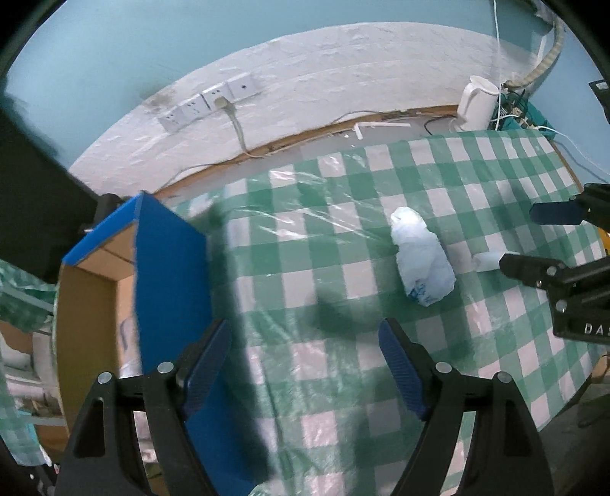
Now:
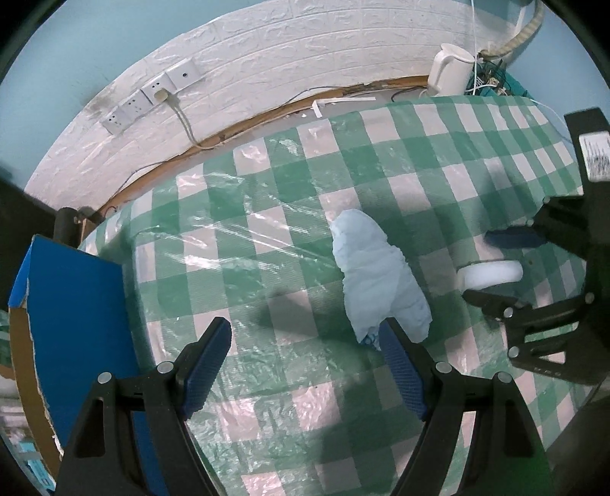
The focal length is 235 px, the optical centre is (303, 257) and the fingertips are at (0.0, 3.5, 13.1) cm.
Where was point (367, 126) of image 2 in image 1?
[412, 152]
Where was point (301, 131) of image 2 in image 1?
[368, 151]
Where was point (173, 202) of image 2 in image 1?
[266, 190]
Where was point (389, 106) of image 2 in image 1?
[428, 138]
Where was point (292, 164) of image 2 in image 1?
[361, 174]
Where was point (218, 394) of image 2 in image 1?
[296, 336]
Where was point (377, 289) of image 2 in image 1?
[422, 254]
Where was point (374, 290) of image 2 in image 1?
[420, 254]
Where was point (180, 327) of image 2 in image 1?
[270, 282]
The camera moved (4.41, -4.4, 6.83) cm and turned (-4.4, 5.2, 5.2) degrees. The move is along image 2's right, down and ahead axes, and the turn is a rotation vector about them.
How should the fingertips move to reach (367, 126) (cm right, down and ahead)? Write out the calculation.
Same point in image 1: (412, 152)
Lens distortion: too large to triangulate
Depth ≈ 18.4 cm
Right of the camera ≈ 5.8 cm
Down from the camera ≈ -11.9 cm
Offset = (right, down, depth) − fingertips = (5.8, -11.9, 18.4) − (0.0, 3.5, 13.1) = (5.8, -15.4, 5.3) cm
Between the fingers? no
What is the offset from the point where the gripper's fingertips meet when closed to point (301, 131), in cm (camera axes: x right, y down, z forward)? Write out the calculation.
Same point in image 1: (368, 151)
Lens distortion: too large to triangulate
Depth ≈ 18.6 cm
Right of the camera ≈ -0.2 cm
Down from the camera ≈ -11.1 cm
Offset = (right, down, depth) − fingertips = (-0.2, -11.1, 18.6) − (0.0, 3.5, 13.1) = (-0.2, -14.6, 5.5) cm
Between the fingers? no
